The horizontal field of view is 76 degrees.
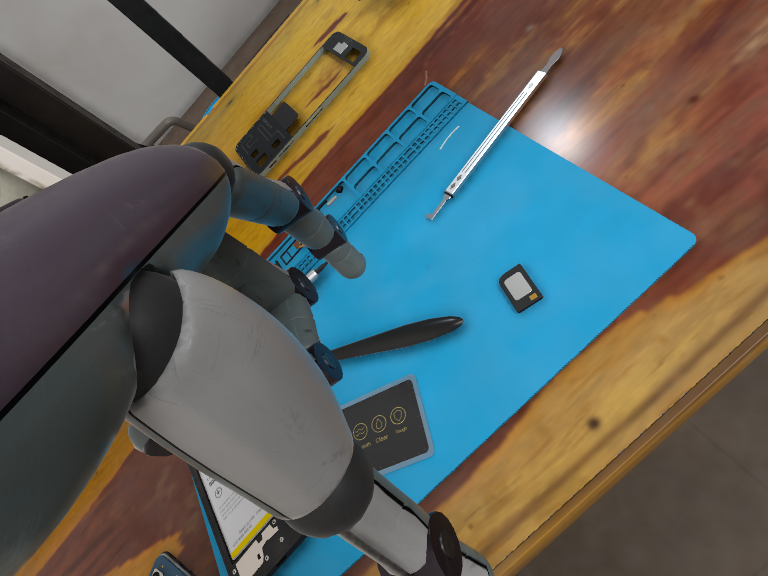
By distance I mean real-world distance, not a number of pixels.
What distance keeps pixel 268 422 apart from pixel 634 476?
38.12 inches

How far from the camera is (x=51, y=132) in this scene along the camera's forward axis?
64.6 cm

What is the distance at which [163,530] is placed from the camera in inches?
14.87

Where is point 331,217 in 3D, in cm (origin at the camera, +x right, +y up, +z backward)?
(-2.2, 3.0, -20.9)

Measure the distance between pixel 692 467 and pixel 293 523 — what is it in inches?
37.27

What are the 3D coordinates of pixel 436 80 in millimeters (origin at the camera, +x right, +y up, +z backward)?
(44, 172, -409)

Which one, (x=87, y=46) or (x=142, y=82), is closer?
(x=87, y=46)

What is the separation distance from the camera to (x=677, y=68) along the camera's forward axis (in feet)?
0.971

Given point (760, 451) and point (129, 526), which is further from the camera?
point (760, 451)

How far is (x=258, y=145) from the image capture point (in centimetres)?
51.1

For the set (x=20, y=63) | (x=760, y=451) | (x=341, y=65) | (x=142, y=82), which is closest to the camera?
(x=341, y=65)

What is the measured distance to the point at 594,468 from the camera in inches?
9.36

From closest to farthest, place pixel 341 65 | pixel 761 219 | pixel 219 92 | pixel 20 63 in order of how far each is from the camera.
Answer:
pixel 761 219, pixel 341 65, pixel 219 92, pixel 20 63

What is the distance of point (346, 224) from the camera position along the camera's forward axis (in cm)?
39.5

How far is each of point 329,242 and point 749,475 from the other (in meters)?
0.906

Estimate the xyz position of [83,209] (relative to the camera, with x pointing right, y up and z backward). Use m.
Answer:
(-0.048, 0.013, -0.079)

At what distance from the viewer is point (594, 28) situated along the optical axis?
341 millimetres

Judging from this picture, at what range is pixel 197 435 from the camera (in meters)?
0.082

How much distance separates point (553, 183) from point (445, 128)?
108 millimetres

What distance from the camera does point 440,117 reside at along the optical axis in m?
0.387

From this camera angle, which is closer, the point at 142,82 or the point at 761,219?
the point at 761,219

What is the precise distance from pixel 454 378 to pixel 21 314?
9.99 inches

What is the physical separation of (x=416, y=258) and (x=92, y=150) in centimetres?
58.9
